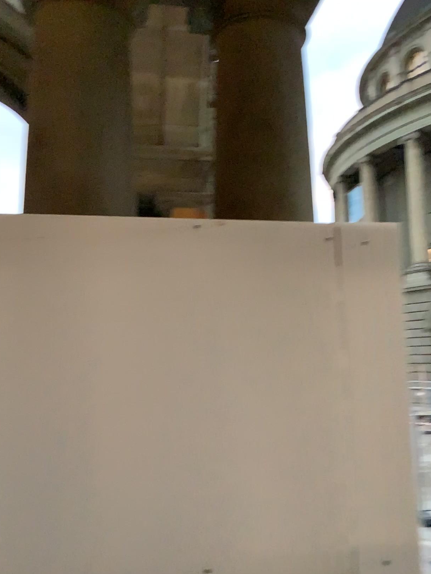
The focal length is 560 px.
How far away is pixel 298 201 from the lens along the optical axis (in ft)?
6.29

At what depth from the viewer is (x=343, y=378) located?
5.59 ft

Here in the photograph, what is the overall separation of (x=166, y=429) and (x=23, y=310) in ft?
1.72

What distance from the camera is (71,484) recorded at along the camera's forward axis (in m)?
1.55

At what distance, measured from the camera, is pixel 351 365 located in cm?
171

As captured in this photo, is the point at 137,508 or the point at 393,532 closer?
the point at 137,508

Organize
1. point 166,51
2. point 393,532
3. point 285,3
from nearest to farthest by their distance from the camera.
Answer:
1. point 393,532
2. point 285,3
3. point 166,51

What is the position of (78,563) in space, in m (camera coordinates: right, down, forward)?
(-0.36, 0.74, 1.52)

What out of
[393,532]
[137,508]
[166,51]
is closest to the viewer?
[137,508]

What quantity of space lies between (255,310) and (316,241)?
0.29m

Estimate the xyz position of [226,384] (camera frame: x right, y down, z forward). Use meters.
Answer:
(0.03, 0.28, 1.65)

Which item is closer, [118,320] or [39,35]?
[118,320]

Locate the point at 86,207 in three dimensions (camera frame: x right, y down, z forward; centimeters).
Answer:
(-41, -25, 178)

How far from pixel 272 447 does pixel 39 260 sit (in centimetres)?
86

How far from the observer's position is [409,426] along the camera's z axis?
174 centimetres

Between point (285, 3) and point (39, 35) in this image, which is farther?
point (285, 3)

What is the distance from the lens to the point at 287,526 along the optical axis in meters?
1.62

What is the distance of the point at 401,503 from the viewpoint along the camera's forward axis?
1.69 meters

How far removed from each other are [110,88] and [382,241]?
1.05 m

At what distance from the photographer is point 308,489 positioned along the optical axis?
165 cm

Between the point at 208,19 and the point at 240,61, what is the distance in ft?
1.05

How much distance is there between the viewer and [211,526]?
1.59m

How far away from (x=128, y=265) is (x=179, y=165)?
3427 millimetres
